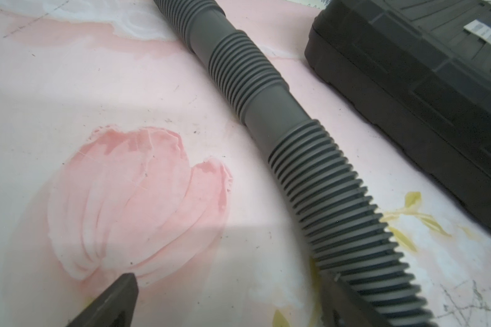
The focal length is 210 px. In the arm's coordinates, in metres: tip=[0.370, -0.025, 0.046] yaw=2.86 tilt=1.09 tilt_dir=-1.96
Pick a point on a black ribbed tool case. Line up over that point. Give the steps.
Black ribbed tool case: at (432, 73)
Where the gripper would land: (217, 292)
Error right in the picture ≈ 0.167 m
Error up in the picture ≈ 0.144 m
Picture right, in the arm's axes = (cos(yaw), sin(yaw)) = (cos(2.86), sin(2.86)) = (-0.961, 0.278)
Picture up, in the arm's axes = (-sin(yaw), cos(yaw)) = (-0.278, -0.961)
Move = error right * picture right + error up * picture up = 0.167 * (-0.961, 0.278) + 0.144 * (-0.278, -0.961) = (-0.201, -0.092) m
Target = tip + move = (0.370, -0.025) + (-0.201, -0.092) = (0.169, -0.117) m
Length of the move = sqrt((-0.201)^2 + (-0.092)^2) = 0.221 m
Lined up before the move (within 0.02 m)? 0.221 >= 0.02, so no
